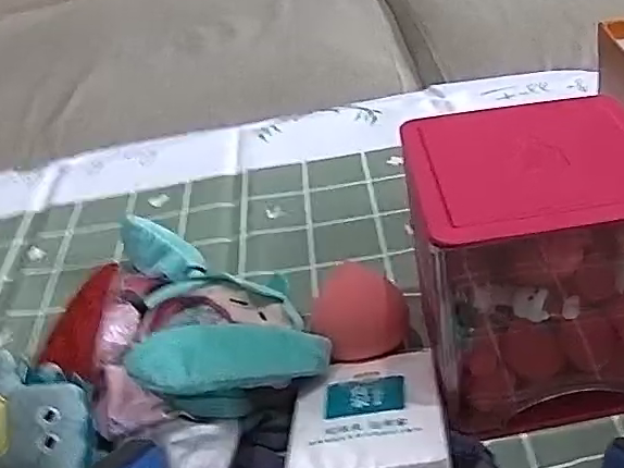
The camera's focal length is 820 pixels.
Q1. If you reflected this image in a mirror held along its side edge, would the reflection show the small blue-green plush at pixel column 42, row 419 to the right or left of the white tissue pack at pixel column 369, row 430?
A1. right

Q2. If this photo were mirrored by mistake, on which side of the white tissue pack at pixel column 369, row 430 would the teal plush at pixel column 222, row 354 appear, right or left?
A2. right

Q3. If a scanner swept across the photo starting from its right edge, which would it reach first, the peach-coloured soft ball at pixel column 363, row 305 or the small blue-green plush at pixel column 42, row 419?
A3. the peach-coloured soft ball

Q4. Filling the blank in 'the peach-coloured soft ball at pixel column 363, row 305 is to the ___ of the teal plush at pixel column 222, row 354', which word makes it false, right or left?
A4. left

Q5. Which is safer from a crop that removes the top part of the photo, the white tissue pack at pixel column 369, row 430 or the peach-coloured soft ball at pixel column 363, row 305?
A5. the white tissue pack

